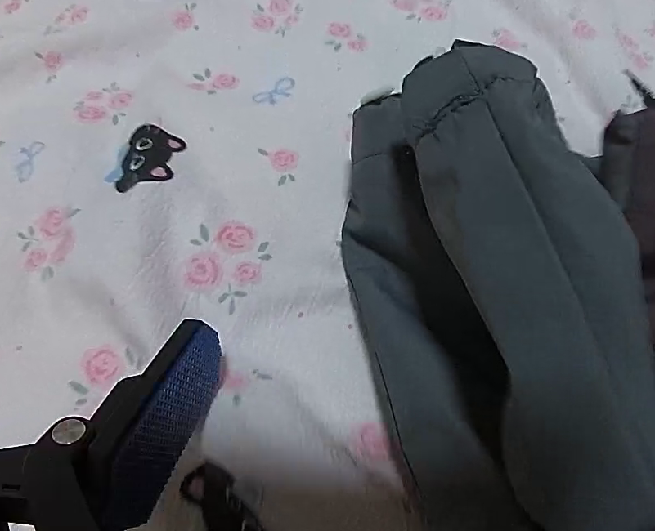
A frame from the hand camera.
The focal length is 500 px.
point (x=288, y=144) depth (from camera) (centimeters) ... 18
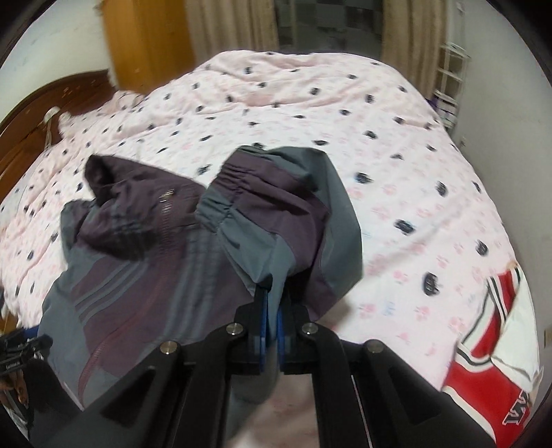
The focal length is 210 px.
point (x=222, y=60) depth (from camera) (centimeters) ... 62
